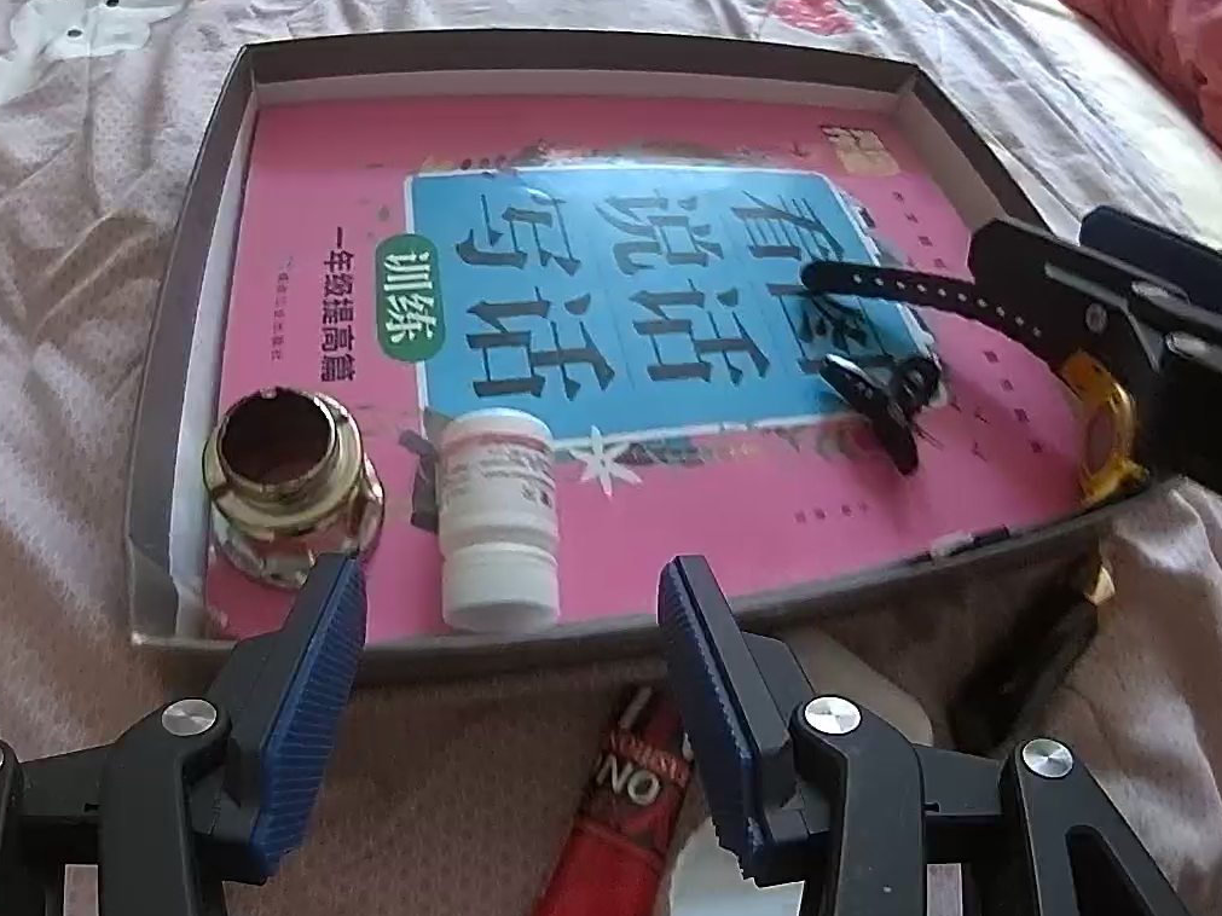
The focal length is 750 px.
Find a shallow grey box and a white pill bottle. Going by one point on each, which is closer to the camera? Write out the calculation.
Shallow grey box: at (193, 229), depth ≈ 20.2 cm
White pill bottle: at (498, 519), depth ≈ 15.7 cm
Compare the depths: 15.7 < 20.2
Closer: white pill bottle
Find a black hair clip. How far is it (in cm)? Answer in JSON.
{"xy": [882, 398], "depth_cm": 19.9}
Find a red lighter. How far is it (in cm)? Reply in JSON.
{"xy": [611, 857], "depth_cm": 13.7}
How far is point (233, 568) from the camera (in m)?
0.167
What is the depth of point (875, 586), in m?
0.152
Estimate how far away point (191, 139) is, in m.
0.253
